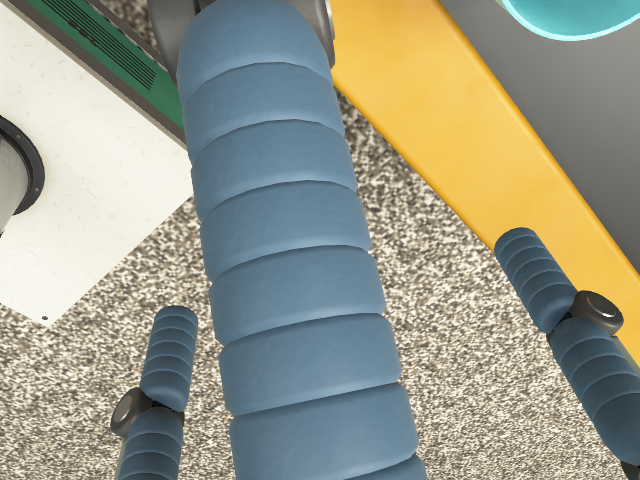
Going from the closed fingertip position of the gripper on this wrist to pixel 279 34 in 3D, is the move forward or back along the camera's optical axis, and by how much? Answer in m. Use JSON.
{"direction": "back", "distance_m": 0.125}

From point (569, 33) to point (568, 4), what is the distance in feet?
0.09

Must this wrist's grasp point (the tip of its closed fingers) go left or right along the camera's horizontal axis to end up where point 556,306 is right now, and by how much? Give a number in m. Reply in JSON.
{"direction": "right", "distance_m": 0.069}

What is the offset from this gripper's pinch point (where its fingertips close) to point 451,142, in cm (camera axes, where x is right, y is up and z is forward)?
(6.7, 3.8, 10.7)

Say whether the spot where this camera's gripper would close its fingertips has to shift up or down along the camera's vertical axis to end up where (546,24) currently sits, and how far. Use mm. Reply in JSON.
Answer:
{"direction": "up", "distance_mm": 58}

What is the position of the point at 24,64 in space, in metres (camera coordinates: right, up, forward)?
(-0.410, 0.243, 0.759)

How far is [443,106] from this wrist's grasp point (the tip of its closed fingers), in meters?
0.12

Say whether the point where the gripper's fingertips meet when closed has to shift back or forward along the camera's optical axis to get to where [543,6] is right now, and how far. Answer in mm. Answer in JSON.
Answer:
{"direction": "forward", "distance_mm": 20}

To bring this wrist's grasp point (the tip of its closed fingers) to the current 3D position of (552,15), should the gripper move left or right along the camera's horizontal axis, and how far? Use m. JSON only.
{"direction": "right", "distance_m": 0.079}

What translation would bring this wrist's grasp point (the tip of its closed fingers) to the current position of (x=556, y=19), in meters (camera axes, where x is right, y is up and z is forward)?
(0.079, 0.062, 0.009)

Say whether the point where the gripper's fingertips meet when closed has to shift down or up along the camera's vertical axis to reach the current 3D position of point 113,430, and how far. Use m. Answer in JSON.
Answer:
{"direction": "down", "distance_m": 0.070}

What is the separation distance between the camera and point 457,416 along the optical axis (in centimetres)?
192.4

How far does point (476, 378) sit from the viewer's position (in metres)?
1.80

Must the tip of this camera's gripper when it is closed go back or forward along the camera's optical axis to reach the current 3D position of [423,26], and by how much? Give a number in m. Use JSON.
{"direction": "forward", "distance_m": 0.070}

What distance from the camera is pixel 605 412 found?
13.4 centimetres

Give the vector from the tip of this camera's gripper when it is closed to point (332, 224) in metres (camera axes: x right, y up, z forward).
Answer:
(0.000, -0.012, -0.129)

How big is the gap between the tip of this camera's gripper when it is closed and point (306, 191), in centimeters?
13.0

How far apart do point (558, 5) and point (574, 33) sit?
0.087ft

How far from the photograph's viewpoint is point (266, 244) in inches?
1.76

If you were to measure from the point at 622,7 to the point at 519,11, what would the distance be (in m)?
0.03
